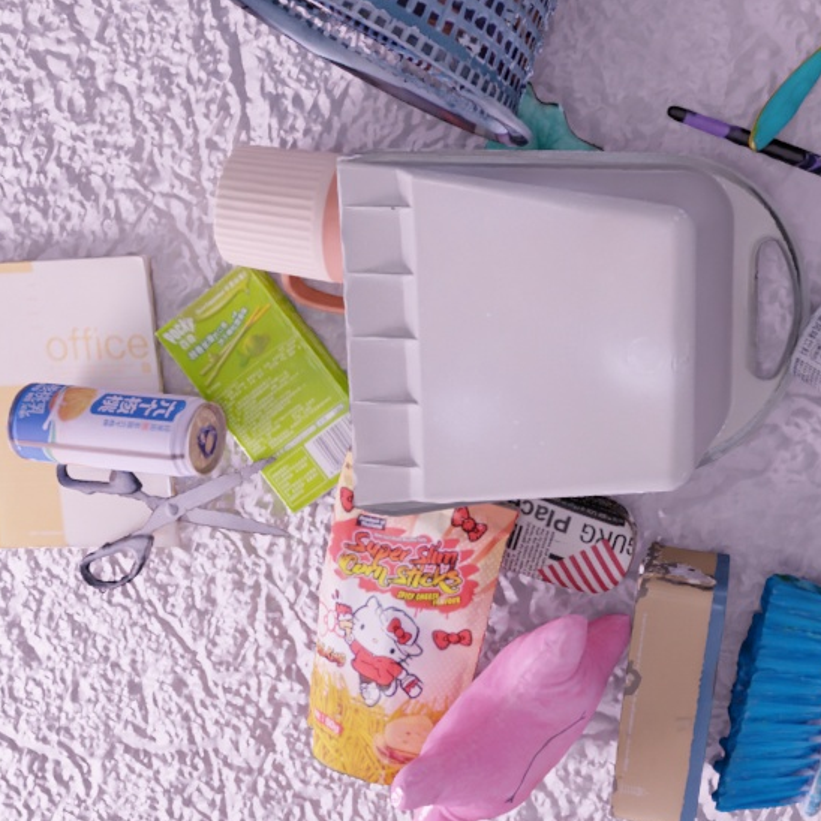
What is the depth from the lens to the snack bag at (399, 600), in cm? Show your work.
Edge pixels: (444, 509), (373, 783)
Actual size across the view: about 18.6 cm
Apparent size = sqrt((444 - 373)^2 + (783 - 509)^2) = 283 px
Focal length: about 1370 px
Depth = focal length * actual size / apparent size = 1370 * 18.6 / 283 = 90.0 cm
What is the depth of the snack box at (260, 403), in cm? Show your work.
Edge pixels: (193, 300), (333, 485)
Actual size across the view: about 15.6 cm
Apparent size = sqrt((333 - 193)^2 + (485 - 300)^2) = 232 px
Depth = focal length * actual size / apparent size = 1370 * 15.6 / 232 = 92.1 cm
